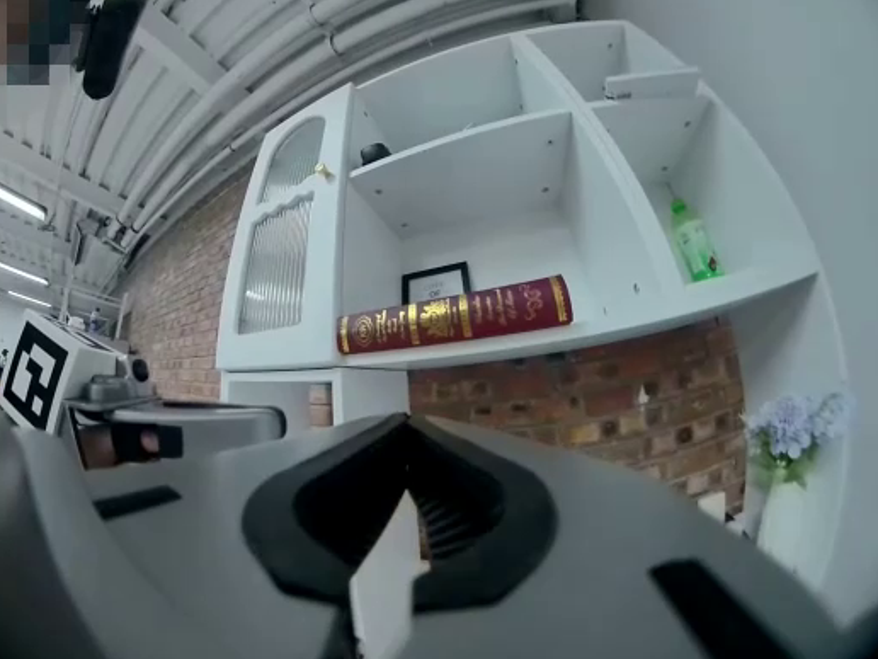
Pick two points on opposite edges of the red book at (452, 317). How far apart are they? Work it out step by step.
True size ≈ 4.7 cm
Endpoints: (449, 297), (457, 341)
Apparent size = √((457 − 449)² + (341 − 297)²) = 45 px
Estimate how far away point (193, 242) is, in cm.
145.1
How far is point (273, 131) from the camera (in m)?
0.61
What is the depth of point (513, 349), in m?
0.28
